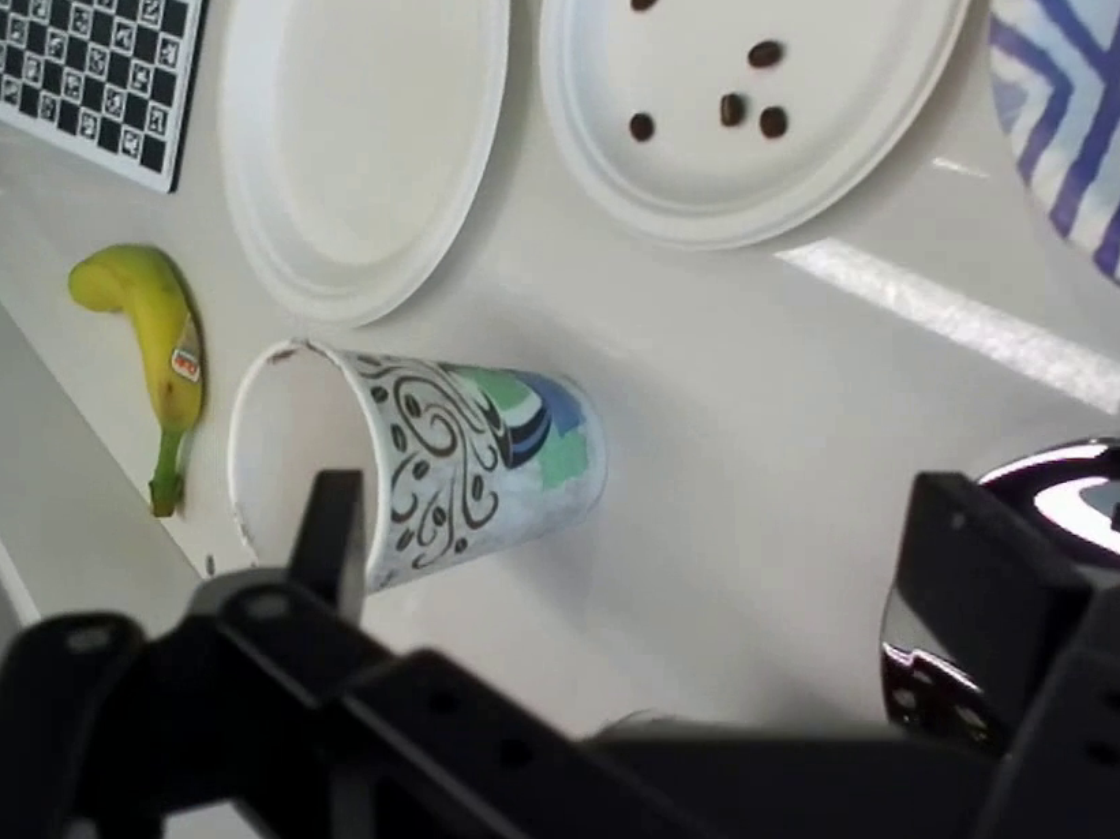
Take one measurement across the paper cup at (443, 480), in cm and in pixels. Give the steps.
Actual size ≈ 13.1 cm
Opposite edges: (230, 450), (593, 502)
Size in the image = sqrt((593 - 230)^2 + (502 - 450)^2) = 367 px
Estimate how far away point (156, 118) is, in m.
0.614
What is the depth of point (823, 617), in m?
0.305
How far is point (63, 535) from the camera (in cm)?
61.5
